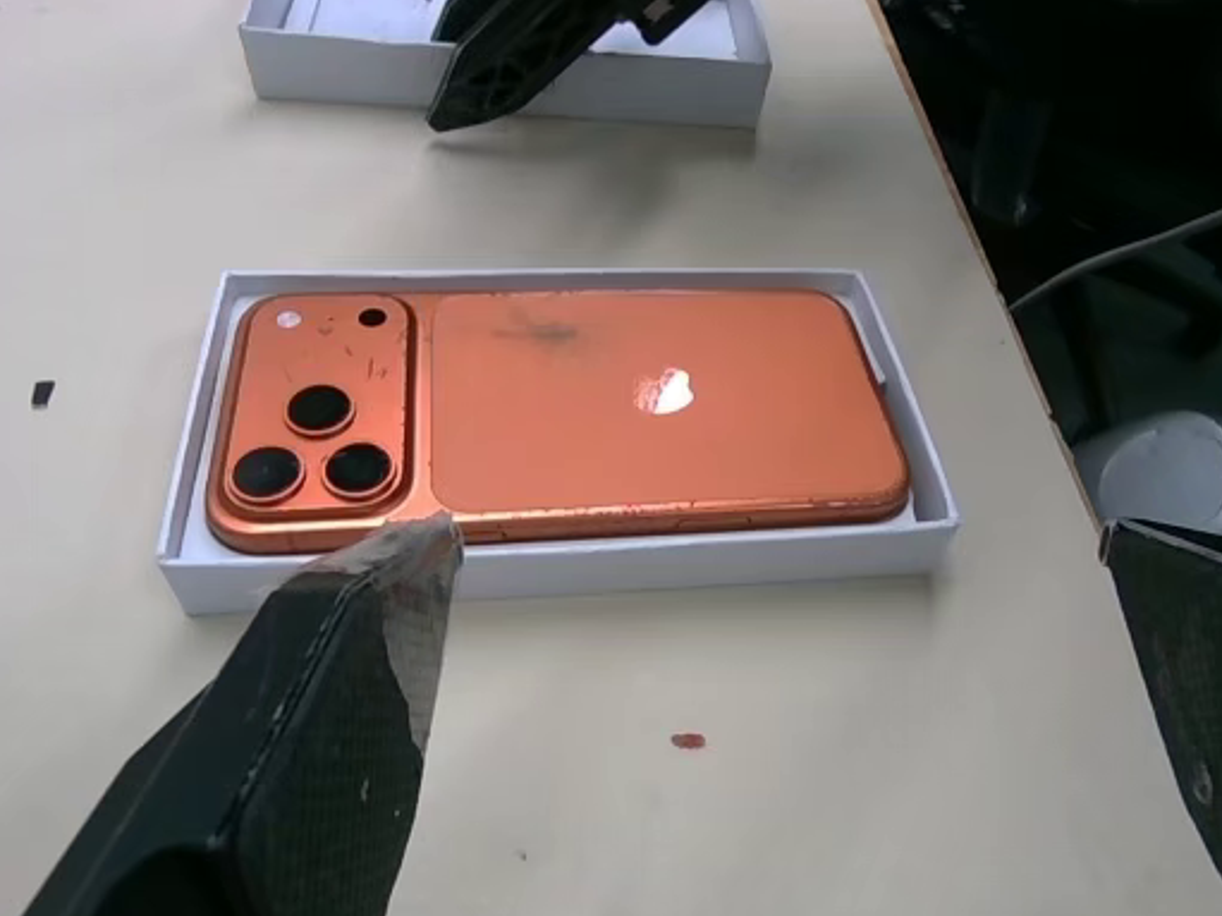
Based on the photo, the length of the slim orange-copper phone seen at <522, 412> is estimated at 6.4 inches.
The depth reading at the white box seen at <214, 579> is 7.7 inches.
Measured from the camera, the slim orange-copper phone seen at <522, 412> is 9.0 inches away.
